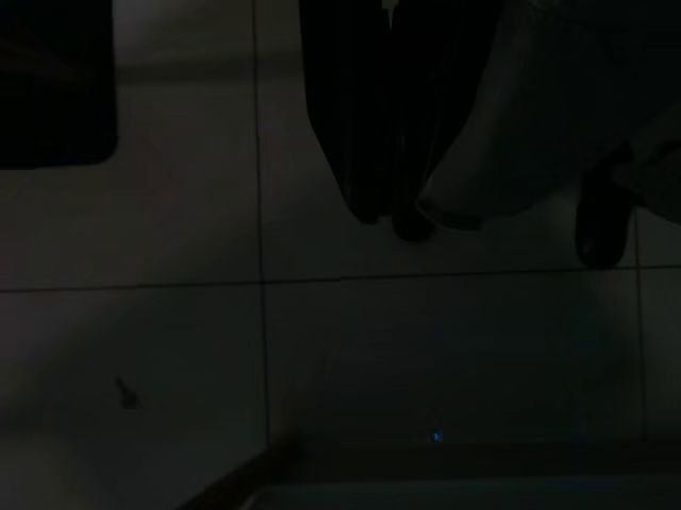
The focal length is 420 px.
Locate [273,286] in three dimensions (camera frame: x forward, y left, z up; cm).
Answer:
(67.6, 10.6, -4.0)

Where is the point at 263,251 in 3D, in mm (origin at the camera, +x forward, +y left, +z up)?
(680, 124, 17)

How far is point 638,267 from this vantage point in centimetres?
64.0

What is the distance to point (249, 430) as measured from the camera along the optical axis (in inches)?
26.86

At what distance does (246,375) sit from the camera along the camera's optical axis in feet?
2.242

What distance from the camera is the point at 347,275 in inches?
26.23

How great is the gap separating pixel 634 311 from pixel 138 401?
2.661 ft

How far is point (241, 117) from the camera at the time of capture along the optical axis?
0.682m

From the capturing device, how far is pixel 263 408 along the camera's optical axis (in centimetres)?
68.0

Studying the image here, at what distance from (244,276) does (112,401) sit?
0.321 m

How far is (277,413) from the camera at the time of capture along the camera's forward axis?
2.223 feet

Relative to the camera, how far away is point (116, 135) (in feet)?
2.312

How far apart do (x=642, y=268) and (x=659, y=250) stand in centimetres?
4.0

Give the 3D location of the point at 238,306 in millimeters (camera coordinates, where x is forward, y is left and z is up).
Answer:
(685, 165, -73)

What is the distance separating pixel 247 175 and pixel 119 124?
0.789 feet

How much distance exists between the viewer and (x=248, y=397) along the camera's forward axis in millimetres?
683

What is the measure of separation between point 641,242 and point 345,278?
460mm

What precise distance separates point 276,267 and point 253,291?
0.054 m
